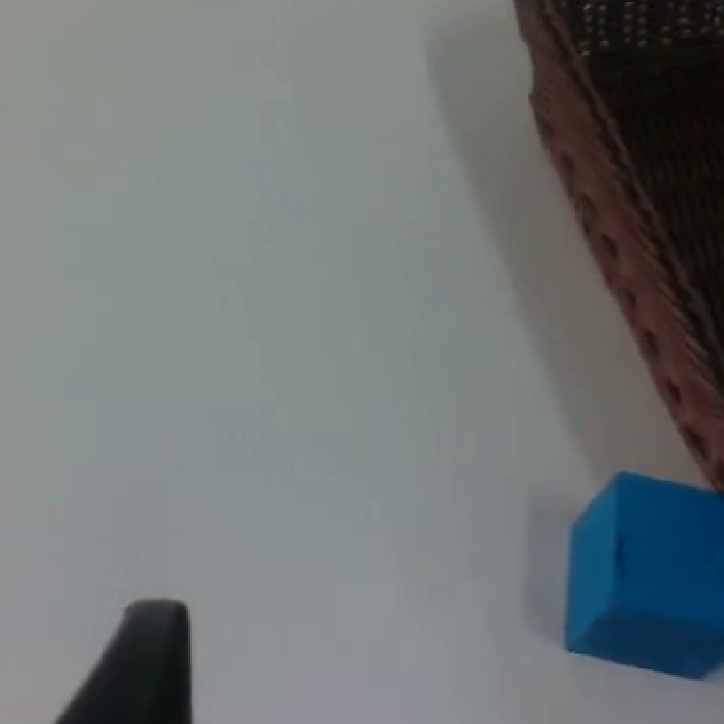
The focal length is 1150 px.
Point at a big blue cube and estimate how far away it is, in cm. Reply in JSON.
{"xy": [662, 572], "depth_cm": 37.9}
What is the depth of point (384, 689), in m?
0.40
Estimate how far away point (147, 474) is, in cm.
44.2
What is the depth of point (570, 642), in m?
0.41
